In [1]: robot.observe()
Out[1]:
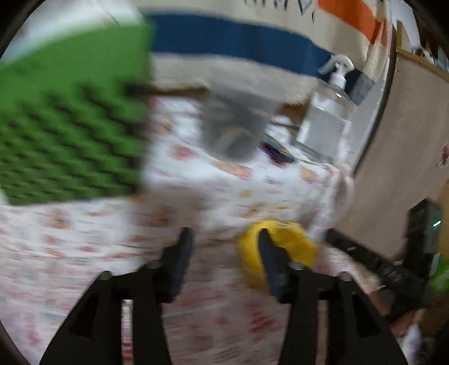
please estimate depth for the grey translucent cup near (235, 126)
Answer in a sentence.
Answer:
The picture puts the grey translucent cup near (235, 126) at a depth of 18 cm.
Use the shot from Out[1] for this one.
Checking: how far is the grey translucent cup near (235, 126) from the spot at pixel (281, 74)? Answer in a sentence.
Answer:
The distance of the grey translucent cup near (235, 126) from the spot at pixel (281, 74) is about 12 cm.
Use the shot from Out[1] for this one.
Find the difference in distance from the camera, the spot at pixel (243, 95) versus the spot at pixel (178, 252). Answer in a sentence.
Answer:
The distance from the camera to the spot at pixel (243, 95) exceeds that to the spot at pixel (178, 252) by 6 cm.
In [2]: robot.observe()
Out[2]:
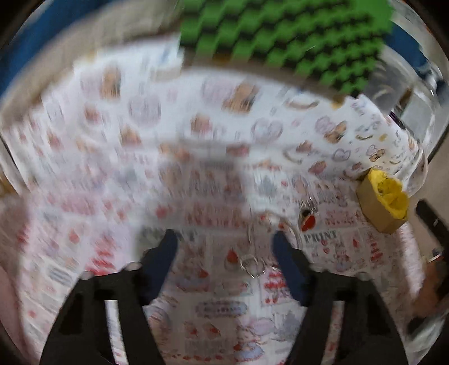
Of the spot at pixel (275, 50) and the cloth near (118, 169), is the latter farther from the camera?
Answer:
Yes.
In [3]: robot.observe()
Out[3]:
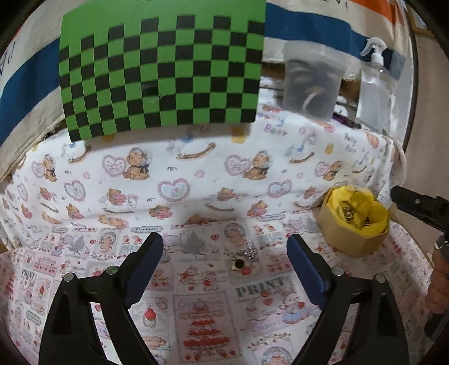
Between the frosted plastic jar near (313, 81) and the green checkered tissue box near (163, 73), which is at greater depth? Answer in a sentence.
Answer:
Seen from the camera, of the frosted plastic jar near (313, 81) and the green checkered tissue box near (163, 73) the further one is the frosted plastic jar.
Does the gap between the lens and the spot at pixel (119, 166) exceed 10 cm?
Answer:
Yes.
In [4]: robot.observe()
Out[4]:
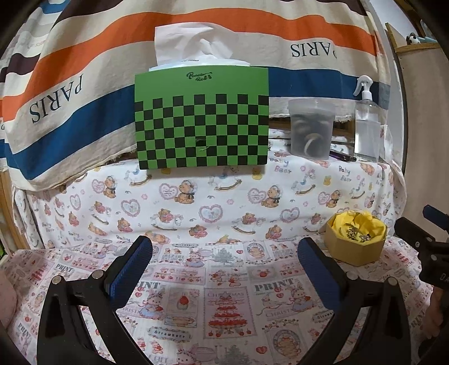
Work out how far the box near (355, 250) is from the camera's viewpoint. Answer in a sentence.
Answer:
The box near (355, 250) lies at roughly 19 cm from the camera.
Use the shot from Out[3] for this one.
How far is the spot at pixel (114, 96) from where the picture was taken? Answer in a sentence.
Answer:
Measured from the camera, the spot at pixel (114, 96) is 10 cm away.
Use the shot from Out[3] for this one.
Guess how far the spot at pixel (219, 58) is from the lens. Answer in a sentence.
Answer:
Measured from the camera, the spot at pixel (219, 58) is 10 cm away.
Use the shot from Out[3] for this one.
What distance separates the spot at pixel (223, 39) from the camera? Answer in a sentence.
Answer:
Relative to the camera, the spot at pixel (223, 39) sits at a depth of 9 cm.
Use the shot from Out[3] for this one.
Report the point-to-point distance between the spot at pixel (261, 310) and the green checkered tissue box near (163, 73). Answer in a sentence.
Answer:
Taking depth into account, the spot at pixel (261, 310) and the green checkered tissue box near (163, 73) are 22 cm apart.
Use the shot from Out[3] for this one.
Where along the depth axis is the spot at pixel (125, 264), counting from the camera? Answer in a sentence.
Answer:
Seen from the camera, the spot at pixel (125, 264) lies at a depth of 7 cm.
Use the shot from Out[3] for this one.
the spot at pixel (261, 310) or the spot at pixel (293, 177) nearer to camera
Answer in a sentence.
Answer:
Of the two, the spot at pixel (261, 310) and the spot at pixel (293, 177), the one nearest the camera is the spot at pixel (261, 310).
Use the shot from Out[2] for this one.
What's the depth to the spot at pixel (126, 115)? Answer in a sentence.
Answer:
The picture puts the spot at pixel (126, 115) at a depth of 15 cm.
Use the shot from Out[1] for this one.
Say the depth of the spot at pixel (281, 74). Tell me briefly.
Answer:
The depth of the spot at pixel (281, 74) is 20 cm.
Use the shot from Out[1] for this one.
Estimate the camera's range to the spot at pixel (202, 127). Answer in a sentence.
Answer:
The picture puts the spot at pixel (202, 127) at a depth of 25 cm.
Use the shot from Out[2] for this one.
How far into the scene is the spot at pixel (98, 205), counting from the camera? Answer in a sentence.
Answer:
The camera is separated from the spot at pixel (98, 205) by 16 cm.
